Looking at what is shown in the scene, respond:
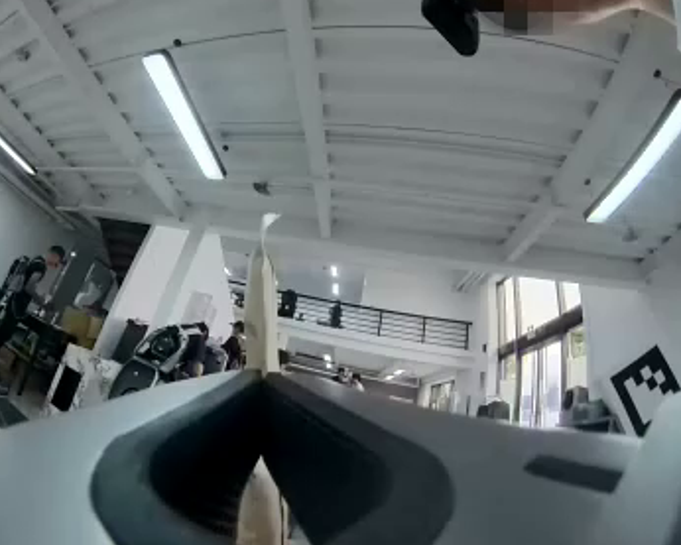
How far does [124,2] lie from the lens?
108.3cm

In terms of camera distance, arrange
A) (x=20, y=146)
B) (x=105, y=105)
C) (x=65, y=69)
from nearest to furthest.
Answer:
(x=65, y=69) → (x=105, y=105) → (x=20, y=146)

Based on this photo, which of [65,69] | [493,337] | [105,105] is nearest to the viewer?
[65,69]

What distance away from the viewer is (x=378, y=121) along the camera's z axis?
1.96 metres

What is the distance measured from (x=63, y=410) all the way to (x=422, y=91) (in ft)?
12.56

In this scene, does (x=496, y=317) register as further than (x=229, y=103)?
Yes

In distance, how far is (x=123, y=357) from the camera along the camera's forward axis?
285.3cm

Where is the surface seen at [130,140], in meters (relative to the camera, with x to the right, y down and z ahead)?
(-2.007, -1.285, 2.234)

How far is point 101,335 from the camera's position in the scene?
9.002 feet

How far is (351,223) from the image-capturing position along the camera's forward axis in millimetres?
3250

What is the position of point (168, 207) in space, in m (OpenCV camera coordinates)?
(-2.038, -0.760, 3.084)

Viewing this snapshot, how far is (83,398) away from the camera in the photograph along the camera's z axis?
76.30 inches

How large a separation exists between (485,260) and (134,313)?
13.524ft

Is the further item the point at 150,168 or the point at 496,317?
the point at 496,317

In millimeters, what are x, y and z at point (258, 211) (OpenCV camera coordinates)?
(-929, -705, 3289)

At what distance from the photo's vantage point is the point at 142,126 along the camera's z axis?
7.059 feet

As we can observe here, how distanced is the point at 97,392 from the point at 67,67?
2.88m

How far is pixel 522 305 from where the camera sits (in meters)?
7.05

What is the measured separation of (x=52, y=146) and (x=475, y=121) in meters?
4.63

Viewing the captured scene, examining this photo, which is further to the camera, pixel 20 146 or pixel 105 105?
pixel 20 146

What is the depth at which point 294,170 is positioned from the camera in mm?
2561

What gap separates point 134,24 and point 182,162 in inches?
58.93

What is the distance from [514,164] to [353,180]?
1315mm
